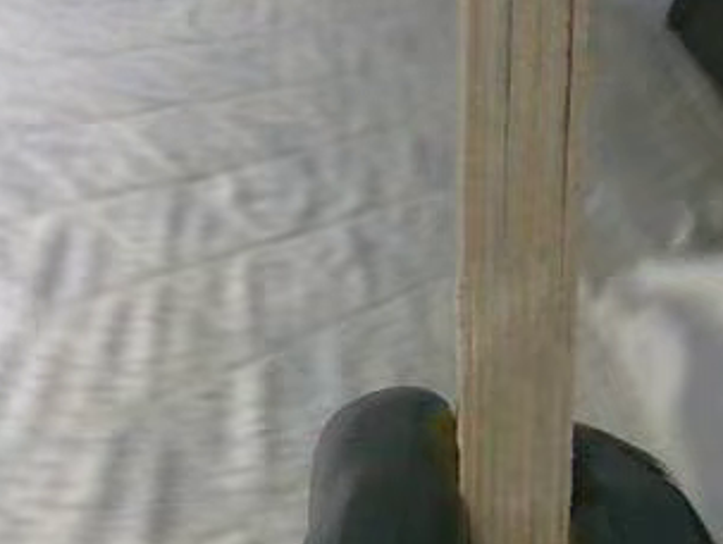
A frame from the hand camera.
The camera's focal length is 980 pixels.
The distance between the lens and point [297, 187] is 32.7 inches.
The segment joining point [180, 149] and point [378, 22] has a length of 16.0 inches.
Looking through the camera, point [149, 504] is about 20.9 inches away.
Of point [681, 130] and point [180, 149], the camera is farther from point [681, 130].
